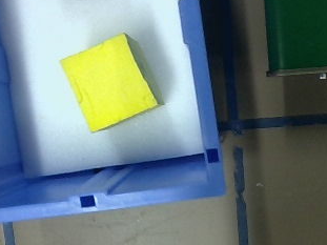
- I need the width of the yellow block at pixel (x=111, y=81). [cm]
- About 5.8 cm.
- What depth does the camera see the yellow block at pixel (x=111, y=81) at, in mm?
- About 396 mm.
